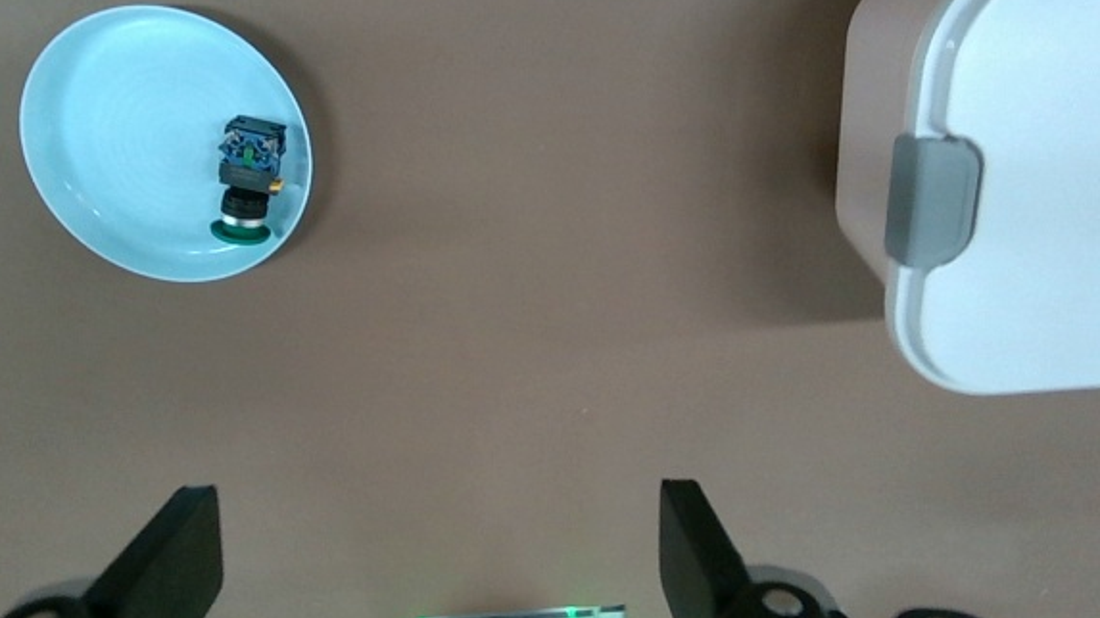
(1) Any idea how wide the light blue plate is in inches? Reply in plain English.
Solution: Looks like 7.3 inches.
(2) What's the depth to the light blue plate in inches? Reply in plain English.
Solution: Around 18.9 inches.
